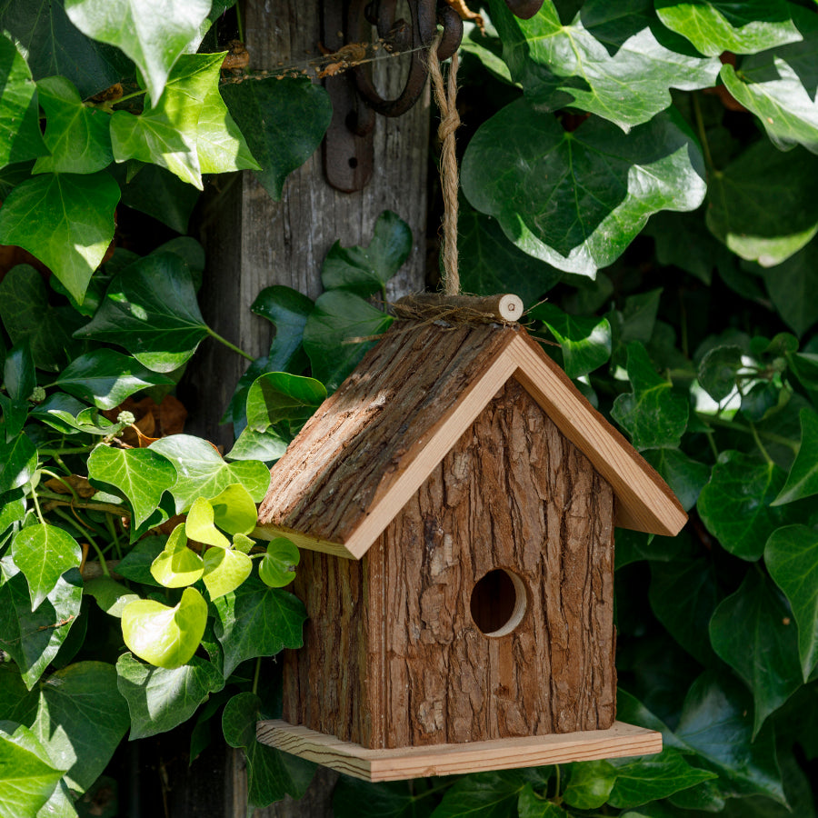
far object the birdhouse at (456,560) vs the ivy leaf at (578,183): The ivy leaf
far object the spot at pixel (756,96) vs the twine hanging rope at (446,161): The spot at pixel (756,96)
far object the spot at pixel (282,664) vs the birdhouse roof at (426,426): The spot at pixel (282,664)
